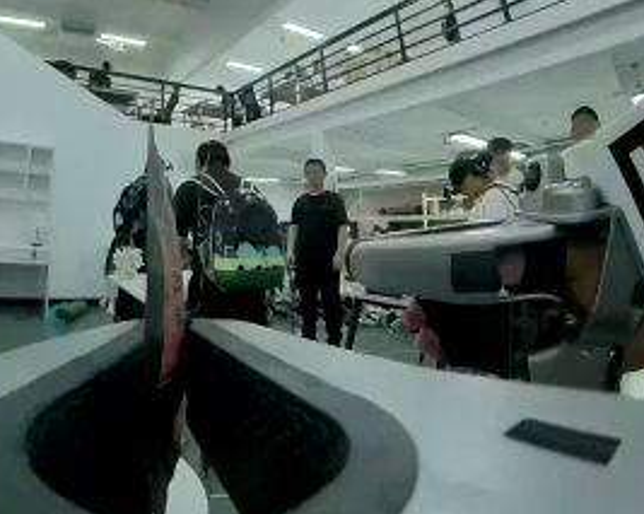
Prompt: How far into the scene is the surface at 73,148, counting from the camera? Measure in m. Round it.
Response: 3.64 m

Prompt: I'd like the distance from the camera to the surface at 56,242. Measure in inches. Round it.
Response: 144 in

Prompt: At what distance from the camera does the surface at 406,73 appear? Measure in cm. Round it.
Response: 431 cm

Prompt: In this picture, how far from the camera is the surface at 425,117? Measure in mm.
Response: 5012 mm

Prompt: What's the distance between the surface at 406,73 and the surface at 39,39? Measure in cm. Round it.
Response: 886 cm

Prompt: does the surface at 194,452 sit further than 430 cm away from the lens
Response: no

